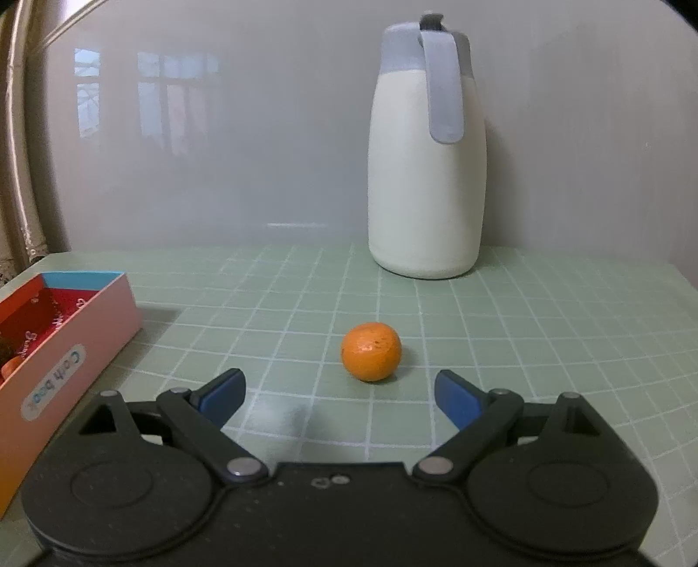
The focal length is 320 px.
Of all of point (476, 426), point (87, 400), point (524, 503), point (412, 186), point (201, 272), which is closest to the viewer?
point (524, 503)

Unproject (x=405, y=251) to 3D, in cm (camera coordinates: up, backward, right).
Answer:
(4.5, -31.3, 6.4)

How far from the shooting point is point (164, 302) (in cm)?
30.6

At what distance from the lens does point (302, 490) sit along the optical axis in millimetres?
51

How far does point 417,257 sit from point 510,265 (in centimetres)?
13.0

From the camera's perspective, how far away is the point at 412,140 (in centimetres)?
25.9

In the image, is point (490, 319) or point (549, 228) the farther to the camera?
point (549, 228)

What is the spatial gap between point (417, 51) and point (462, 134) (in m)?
0.099

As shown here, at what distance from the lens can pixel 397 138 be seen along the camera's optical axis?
26.6cm

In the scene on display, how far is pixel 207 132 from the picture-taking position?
0.402 m

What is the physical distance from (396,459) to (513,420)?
0.095m

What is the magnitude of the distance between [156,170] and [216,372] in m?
0.405

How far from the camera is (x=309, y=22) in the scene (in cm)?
31.0

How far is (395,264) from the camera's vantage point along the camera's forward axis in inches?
12.84

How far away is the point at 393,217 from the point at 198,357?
8.47 inches

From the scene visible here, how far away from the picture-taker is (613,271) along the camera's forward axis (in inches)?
12.86

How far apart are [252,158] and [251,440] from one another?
0.377m

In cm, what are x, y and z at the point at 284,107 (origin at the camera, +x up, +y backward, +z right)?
(25.1, -37.3, -7.4)

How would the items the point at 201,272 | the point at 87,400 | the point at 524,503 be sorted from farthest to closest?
the point at 201,272 → the point at 87,400 → the point at 524,503

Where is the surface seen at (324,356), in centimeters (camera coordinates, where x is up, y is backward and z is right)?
(-4.2, -22.9, -1.1)

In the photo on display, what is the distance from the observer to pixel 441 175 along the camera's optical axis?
26.6 centimetres

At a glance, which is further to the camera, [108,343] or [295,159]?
[295,159]
